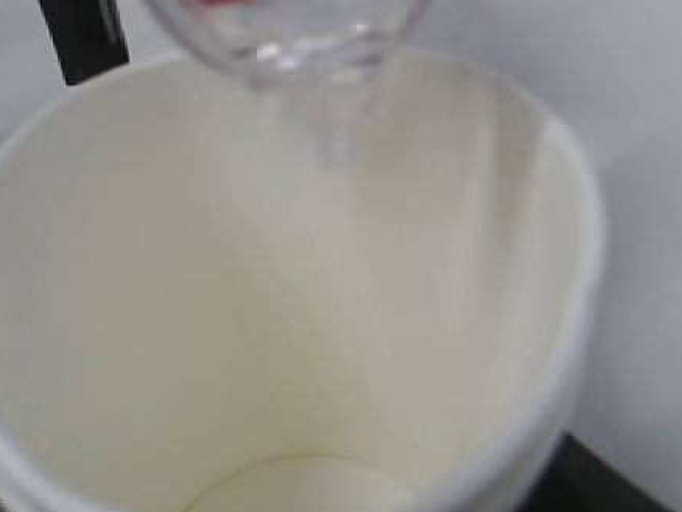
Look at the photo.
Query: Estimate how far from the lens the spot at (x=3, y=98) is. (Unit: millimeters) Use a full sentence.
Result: The spot at (x=3, y=98) lies at roughly 324 mm from the camera.
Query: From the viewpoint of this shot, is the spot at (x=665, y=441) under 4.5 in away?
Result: No
